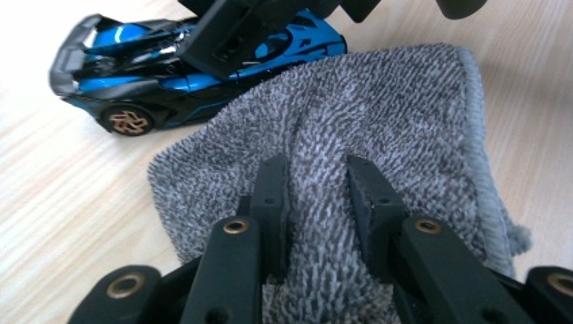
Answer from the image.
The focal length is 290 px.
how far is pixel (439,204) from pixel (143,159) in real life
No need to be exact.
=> 13cm
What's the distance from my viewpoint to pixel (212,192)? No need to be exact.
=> 10cm
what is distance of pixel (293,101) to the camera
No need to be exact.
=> 10cm
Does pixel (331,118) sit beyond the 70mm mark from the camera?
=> yes
